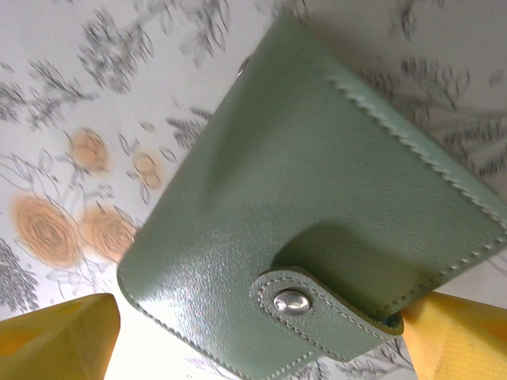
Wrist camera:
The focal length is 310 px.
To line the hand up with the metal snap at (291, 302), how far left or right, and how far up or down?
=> Right: 8 millimeters, then up: 12 millimeters.
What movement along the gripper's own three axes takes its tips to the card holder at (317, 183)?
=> Right: 13 millimeters, then up: 42 millimeters, then back: 3 millimeters.
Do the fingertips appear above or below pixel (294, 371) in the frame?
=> Above.
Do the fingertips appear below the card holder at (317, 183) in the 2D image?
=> Yes.
